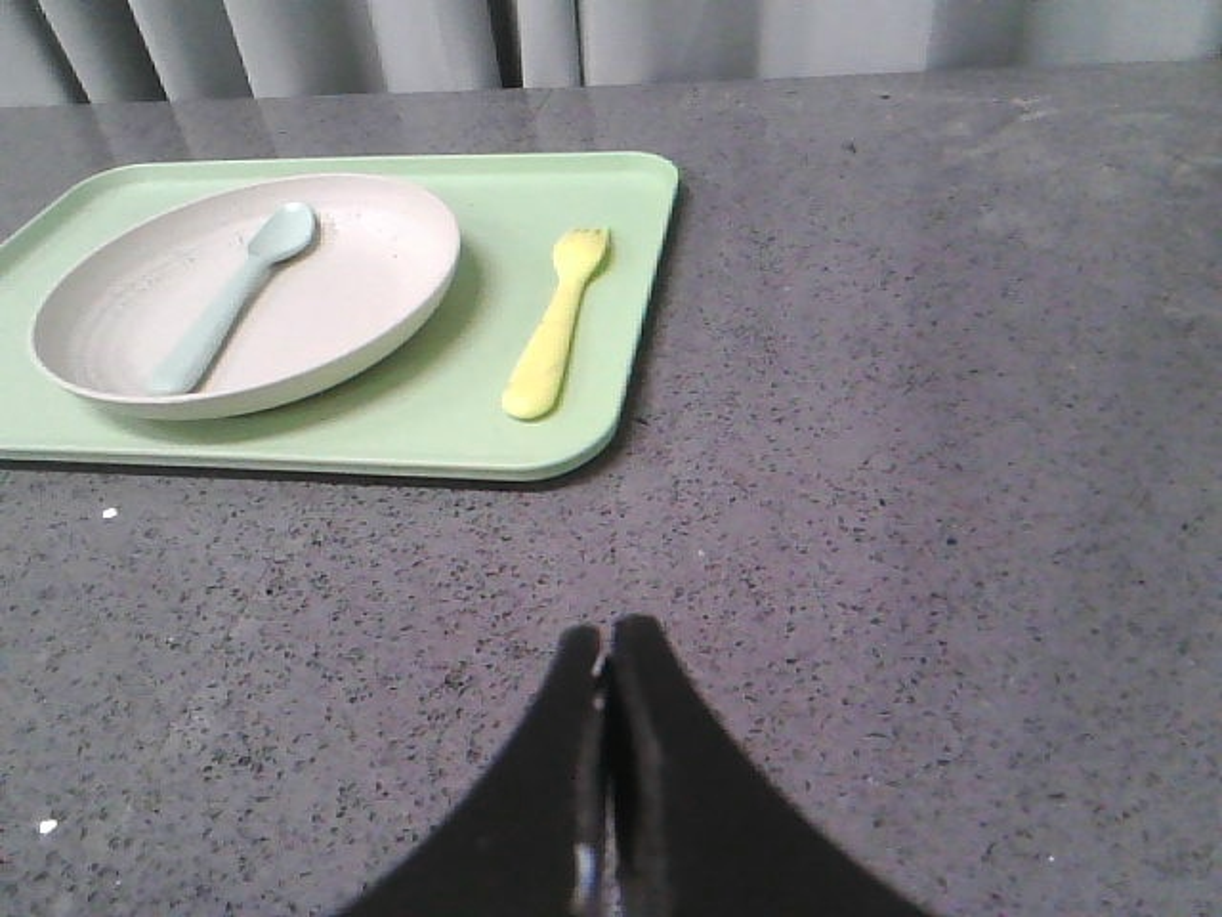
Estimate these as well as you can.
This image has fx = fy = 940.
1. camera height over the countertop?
It's 0.244 m up.
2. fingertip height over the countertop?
The drop is 0.144 m.
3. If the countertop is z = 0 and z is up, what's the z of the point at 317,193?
Its height is 0.022 m.
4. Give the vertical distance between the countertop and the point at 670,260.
Its height is 0.000 m.
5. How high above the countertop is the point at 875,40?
It's 0.017 m up.
